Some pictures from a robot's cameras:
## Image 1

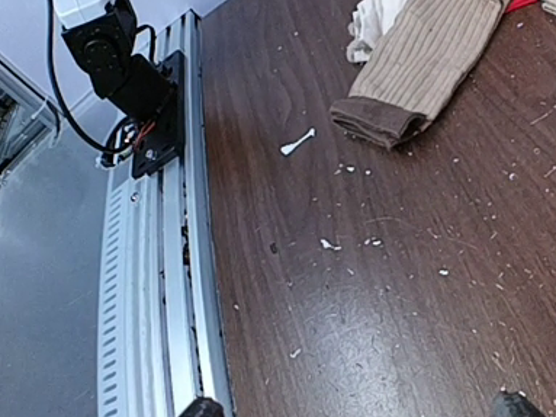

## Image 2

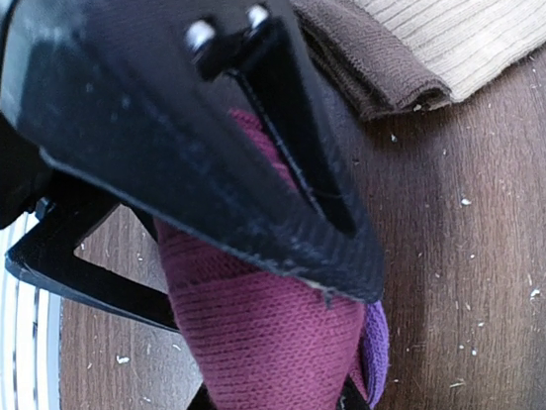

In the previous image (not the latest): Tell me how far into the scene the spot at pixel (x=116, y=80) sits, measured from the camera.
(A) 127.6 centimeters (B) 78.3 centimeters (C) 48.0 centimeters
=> C
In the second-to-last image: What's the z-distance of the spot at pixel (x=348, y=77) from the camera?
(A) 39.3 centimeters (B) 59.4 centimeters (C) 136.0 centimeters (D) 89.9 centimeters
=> A
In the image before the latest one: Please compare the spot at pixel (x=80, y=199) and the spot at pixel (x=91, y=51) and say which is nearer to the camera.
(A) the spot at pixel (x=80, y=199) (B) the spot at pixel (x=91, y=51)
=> B
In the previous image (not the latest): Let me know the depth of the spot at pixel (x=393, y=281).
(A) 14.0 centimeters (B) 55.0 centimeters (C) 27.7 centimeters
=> C
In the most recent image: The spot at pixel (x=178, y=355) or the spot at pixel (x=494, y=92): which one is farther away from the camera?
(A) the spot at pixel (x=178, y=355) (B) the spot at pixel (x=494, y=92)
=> A
